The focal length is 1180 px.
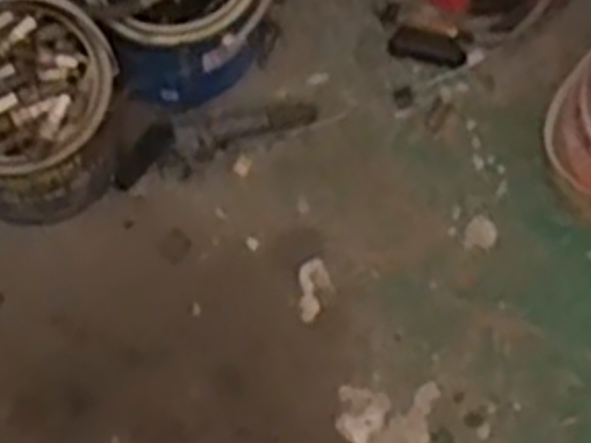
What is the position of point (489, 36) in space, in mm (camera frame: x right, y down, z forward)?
(184, -176, 1133)

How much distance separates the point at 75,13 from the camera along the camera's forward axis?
0.97 meters

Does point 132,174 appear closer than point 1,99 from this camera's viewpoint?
No

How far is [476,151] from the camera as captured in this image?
3.694 ft

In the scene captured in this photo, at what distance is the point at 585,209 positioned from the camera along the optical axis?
1.10m

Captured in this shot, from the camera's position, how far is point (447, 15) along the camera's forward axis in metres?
1.14

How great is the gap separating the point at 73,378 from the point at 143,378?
62mm

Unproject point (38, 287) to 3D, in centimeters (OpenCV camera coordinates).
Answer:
(-23.3, 6.0, 106.2)

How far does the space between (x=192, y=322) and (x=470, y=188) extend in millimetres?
290

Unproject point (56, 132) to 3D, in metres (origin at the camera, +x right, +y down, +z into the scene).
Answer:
(-0.192, -0.071, 0.943)

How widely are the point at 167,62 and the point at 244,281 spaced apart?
21.1 cm

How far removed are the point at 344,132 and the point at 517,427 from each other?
315 millimetres

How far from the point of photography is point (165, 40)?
0.97 metres

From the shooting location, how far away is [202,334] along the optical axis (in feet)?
3.46

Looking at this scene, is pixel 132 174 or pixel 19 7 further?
pixel 132 174

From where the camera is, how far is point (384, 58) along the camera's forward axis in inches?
45.09

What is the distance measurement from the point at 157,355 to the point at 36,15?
312 millimetres

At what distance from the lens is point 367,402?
105.0 cm

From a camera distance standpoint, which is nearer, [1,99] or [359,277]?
[1,99]

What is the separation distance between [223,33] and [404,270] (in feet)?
0.88

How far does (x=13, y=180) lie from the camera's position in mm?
961
